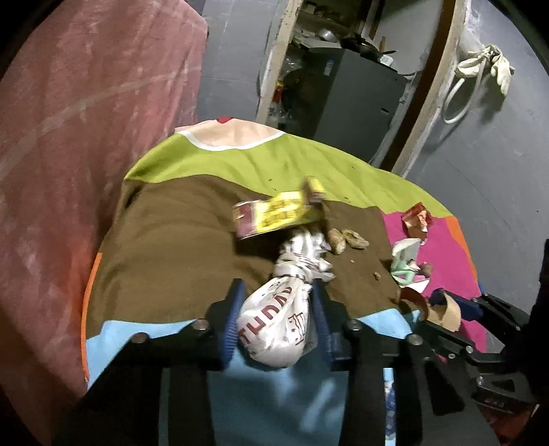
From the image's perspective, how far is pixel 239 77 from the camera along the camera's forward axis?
515 millimetres

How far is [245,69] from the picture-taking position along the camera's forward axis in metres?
0.501

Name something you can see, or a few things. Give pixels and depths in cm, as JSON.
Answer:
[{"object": "knotted white plastic bag", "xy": [275, 325], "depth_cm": 8.5}]

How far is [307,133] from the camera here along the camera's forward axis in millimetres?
1140

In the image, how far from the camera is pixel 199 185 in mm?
183

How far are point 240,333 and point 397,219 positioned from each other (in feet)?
0.816

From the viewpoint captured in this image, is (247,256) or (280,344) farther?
(247,256)

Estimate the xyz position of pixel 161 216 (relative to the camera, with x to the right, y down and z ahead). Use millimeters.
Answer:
(-84, -11, 139)

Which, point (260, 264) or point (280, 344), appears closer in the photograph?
point (280, 344)

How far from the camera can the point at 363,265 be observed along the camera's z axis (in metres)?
0.174

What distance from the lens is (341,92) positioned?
0.884 metres

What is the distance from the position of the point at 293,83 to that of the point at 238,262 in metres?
1.610

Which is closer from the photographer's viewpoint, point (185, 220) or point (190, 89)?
point (185, 220)

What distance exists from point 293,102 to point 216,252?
1519 mm

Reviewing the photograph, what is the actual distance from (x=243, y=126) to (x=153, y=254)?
23.6 cm

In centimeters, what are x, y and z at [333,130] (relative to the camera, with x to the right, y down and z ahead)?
(32.3, -56.4, 104.9)

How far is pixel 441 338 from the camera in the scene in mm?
98

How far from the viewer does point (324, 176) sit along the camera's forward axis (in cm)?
27.4
